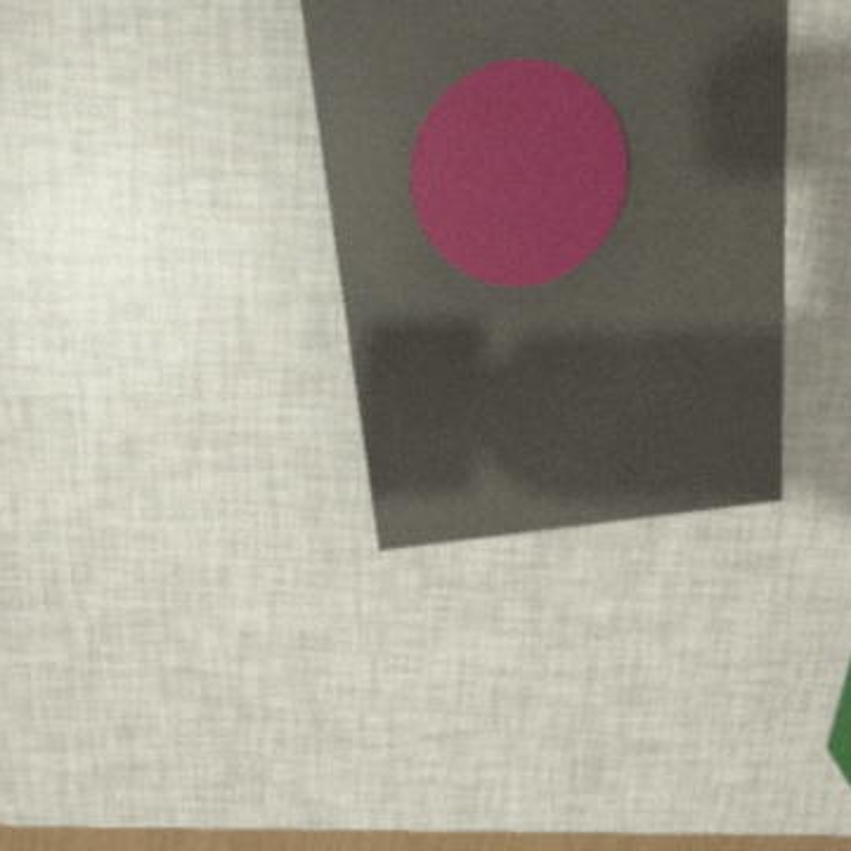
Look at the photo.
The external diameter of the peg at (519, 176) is 5.2 centimeters.
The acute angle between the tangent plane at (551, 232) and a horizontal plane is 0°.
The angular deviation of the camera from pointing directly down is 17°.
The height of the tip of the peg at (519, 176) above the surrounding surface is 0.6 centimeters.
